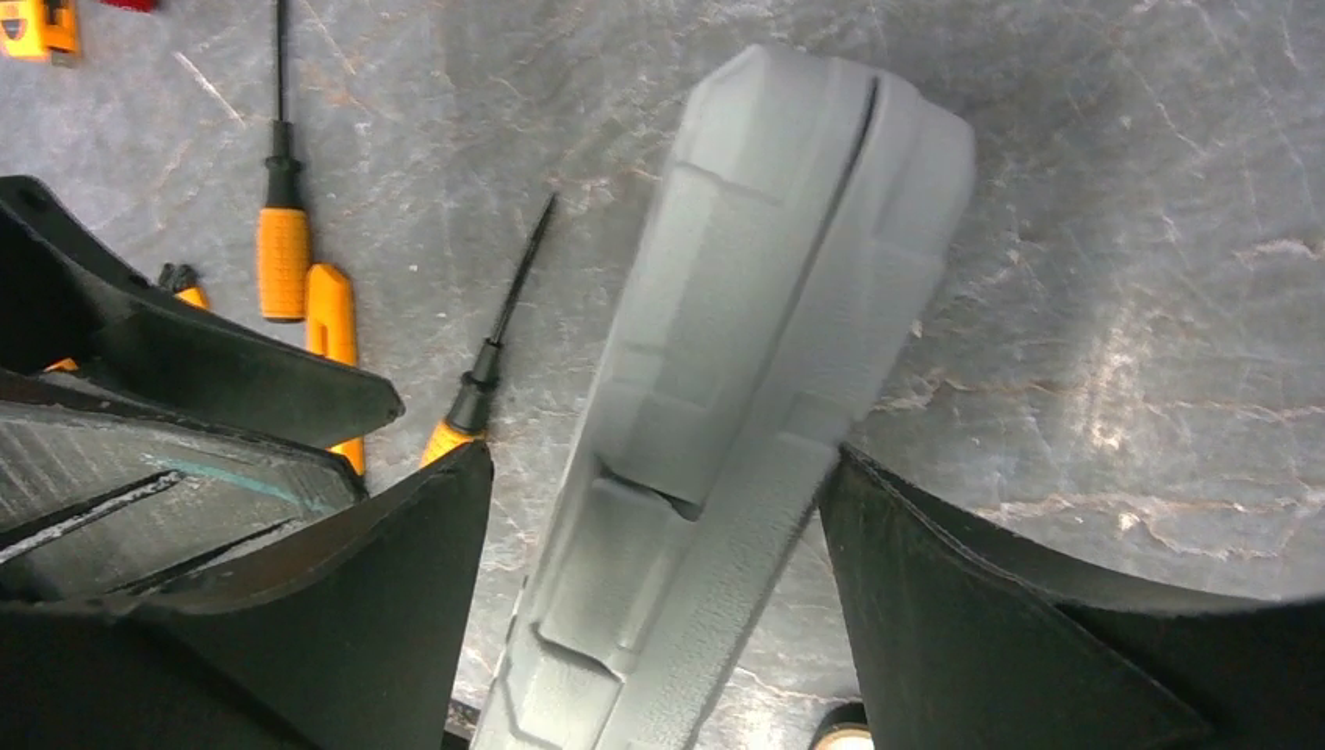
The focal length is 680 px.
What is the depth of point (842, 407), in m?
0.128
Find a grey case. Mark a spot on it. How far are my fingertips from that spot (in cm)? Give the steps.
Where the fingertips would meet: at (654, 455), depth ~ 14.9 cm
Grey case: at (811, 196), depth ~ 11.7 cm
Ahead = object depth - fingertip depth = 11.7 - 14.9 = -3.2 cm
Right of the fingertips ~ 2.8 cm
Down from the fingertips ~ -4.9 cm
Total distance = sqrt(ahead**2 + right**2 + down**2) = sqrt((-3.2)**2 + 2.8**2 + (-4.9)**2) = 6.5 cm
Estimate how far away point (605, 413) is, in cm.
13.3
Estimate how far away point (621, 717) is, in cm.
15.0
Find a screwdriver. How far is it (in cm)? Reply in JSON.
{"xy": [475, 389], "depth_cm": 28.1}
